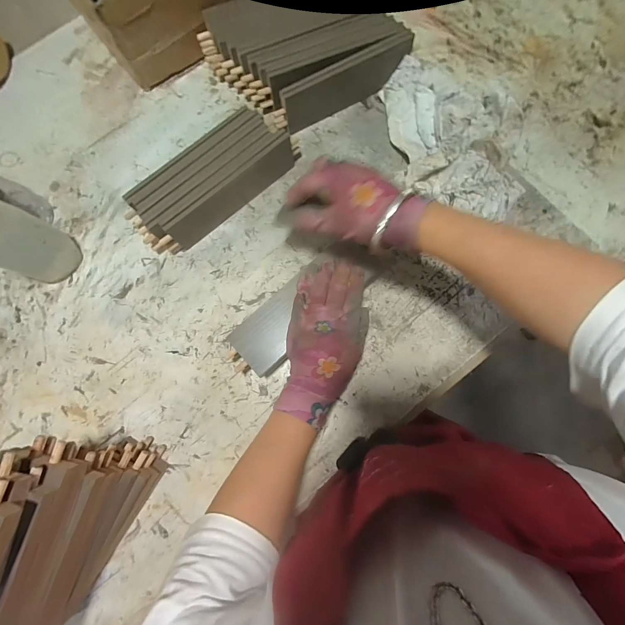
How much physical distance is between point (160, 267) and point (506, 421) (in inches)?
52.50

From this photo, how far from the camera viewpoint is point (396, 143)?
47.4cm

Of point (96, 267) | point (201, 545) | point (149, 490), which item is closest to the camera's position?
point (201, 545)

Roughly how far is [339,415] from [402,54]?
522 mm

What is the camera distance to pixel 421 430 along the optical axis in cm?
39.0

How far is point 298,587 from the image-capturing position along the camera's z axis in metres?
0.195

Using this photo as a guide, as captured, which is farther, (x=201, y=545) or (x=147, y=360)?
(x=147, y=360)

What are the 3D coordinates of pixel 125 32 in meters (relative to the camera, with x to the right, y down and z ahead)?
(-0.247, -0.368, 0.414)

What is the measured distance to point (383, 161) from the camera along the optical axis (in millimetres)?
475

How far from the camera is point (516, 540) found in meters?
0.165

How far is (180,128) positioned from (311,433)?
0.489m

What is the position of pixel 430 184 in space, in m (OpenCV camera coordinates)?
(0.167, -0.181, 0.444)

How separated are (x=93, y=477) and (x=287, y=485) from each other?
19.3 centimetres

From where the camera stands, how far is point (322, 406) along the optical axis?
0.335 meters

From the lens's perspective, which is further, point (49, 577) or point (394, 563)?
point (49, 577)

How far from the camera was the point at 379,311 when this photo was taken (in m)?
0.432

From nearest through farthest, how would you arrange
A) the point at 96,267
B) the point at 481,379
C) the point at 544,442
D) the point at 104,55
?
the point at 96,267, the point at 104,55, the point at 544,442, the point at 481,379

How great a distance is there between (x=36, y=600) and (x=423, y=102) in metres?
0.705

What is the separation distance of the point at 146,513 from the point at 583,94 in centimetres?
89.3

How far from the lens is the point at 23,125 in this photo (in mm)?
492

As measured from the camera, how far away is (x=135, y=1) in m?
0.397

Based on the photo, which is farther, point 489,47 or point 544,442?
point 544,442

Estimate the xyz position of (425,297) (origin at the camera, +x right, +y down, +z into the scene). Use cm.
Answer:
(15.6, -2.1, 43.4)
